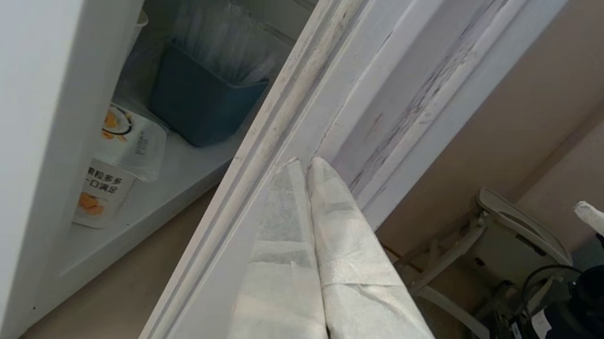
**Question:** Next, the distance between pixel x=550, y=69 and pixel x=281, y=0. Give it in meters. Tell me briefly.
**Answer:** Around 1.39 metres.

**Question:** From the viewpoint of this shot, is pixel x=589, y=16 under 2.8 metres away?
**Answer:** Yes.

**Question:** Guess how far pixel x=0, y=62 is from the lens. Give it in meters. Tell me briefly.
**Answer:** Maybe 0.16 metres.

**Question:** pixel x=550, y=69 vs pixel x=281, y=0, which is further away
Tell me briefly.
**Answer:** Pixel x=550, y=69.

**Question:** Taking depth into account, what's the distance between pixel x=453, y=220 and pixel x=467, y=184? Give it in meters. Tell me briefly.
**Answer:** Close to 0.15 metres.

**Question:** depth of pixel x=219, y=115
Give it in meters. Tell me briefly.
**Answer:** The depth is 0.42 metres.

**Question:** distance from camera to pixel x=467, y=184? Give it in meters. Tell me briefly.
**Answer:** 1.71 metres.

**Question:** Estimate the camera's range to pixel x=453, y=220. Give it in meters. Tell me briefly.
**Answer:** It's roughly 1.72 metres from the lens.

